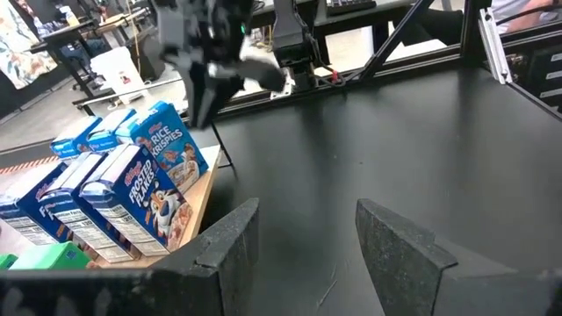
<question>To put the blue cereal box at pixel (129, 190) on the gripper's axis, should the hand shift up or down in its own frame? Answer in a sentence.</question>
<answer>In the tool frame, pointing straight at the blue cereal box at pixel (129, 190) requires the gripper to move down.</answer>
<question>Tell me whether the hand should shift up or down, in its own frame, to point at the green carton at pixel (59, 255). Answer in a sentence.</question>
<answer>For pointing at the green carton at pixel (59, 255), the required vertical shift in the gripper frame is down.</answer>
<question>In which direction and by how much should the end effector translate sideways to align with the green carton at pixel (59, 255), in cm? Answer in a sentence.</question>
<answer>To be in line with the green carton at pixel (59, 255), the fingertips should slide 17.7 cm left.</answer>
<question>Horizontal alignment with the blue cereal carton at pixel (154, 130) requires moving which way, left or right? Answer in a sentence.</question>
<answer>To line up with the blue cereal carton at pixel (154, 130), the gripper must shift left.</answer>
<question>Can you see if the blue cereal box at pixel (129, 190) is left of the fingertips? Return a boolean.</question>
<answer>true</answer>
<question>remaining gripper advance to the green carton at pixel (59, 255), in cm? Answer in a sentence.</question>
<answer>The remaining forward travel before the fingers are even with the green carton at pixel (59, 255) is 7.6 cm.</answer>
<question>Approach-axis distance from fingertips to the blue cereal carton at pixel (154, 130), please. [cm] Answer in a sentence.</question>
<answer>Only counting the approach direction, the blue cereal carton at pixel (154, 130) is forward of the fingertip plane by 27.3 cm.</answer>
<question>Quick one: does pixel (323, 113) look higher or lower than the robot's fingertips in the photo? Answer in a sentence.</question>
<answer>In the photo, pixel (323, 113) appears higher than the robot's fingertips.</answer>
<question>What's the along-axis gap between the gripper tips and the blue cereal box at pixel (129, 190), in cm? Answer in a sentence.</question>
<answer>Only counting the approach direction, the blue cereal box at pixel (129, 190) is forward of the fingertip plane by 16.1 cm.</answer>
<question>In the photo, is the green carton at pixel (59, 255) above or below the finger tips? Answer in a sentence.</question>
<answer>The green carton at pixel (59, 255) appears below the finger tips in the photo.</answer>
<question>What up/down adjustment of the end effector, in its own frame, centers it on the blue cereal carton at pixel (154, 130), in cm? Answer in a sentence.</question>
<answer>The TCP, moving up or down in gripper coordinates to center on the blue cereal carton at pixel (154, 130), needs to go 3.6 cm down.</answer>
